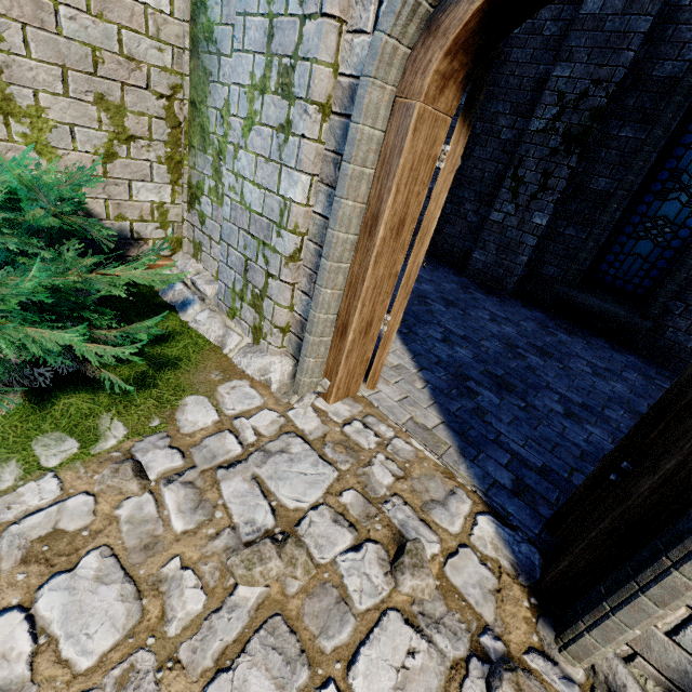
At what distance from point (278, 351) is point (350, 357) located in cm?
64

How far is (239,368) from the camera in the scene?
2879 millimetres

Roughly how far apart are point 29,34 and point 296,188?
2.28m

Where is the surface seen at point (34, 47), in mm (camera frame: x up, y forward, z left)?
(2153, 2492, 2247)

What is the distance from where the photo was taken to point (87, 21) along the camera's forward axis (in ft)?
8.54

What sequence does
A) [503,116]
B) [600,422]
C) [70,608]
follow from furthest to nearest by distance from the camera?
[503,116]
[600,422]
[70,608]

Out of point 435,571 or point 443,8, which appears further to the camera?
point 435,571

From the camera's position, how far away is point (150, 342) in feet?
9.51

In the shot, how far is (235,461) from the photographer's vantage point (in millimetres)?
2137

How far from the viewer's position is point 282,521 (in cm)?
189

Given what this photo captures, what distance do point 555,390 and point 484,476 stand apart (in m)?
1.97

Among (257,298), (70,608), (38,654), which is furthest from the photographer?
(257,298)

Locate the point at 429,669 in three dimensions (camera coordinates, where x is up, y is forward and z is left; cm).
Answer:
(-139, 149, -36)

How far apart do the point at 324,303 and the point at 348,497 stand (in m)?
1.22

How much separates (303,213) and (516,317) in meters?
4.65

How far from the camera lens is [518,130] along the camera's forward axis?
20.3 feet

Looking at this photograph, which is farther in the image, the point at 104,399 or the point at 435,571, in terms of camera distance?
the point at 104,399

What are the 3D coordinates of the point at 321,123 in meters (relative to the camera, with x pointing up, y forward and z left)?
(1.31, 2.04, 0.14)

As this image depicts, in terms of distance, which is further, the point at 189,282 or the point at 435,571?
the point at 189,282

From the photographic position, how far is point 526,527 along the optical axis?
2199mm

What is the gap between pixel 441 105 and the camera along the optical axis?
73.0 inches

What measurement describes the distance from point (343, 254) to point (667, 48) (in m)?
6.28

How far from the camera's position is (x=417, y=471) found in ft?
7.86
